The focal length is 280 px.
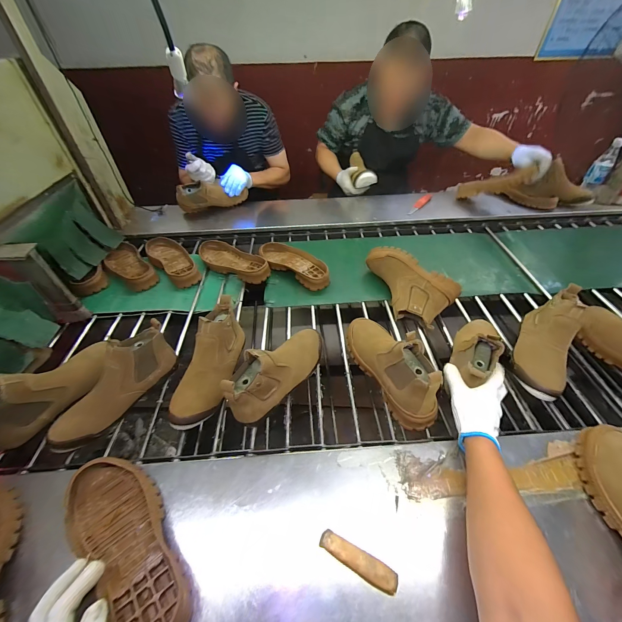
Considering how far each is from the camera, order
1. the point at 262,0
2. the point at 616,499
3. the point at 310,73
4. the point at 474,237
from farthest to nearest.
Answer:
the point at 310,73, the point at 262,0, the point at 474,237, the point at 616,499

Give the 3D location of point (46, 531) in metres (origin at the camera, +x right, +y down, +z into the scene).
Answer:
(-0.397, 0.331, 0.420)

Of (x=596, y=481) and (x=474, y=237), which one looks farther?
(x=474, y=237)

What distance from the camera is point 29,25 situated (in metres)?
0.724

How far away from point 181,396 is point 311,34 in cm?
219.7

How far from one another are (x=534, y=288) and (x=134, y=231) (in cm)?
140.3

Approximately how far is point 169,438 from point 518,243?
132.7 centimetres

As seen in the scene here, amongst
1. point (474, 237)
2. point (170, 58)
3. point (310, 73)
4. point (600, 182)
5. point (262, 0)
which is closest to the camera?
point (170, 58)

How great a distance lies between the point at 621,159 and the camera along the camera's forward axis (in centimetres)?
111.3

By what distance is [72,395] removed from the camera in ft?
1.823

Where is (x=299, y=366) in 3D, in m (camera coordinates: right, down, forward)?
(-0.024, 0.120, 0.606)

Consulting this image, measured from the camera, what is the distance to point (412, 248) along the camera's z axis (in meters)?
1.000

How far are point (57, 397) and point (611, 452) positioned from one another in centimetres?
96.5

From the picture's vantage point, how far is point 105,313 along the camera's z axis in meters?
0.754

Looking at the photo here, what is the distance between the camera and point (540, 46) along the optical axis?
71.19 inches

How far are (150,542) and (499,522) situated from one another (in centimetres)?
47.0

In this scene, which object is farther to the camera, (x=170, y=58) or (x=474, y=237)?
(x=474, y=237)

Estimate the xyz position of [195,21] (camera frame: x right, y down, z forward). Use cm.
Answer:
(-54.7, -137.4, 133.1)

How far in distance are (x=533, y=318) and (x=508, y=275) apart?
248 mm

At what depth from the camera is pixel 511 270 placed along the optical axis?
904mm

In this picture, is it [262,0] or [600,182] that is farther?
[262,0]

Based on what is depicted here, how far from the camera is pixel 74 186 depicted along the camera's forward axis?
2.806ft

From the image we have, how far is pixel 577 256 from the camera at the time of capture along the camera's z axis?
1.022 metres
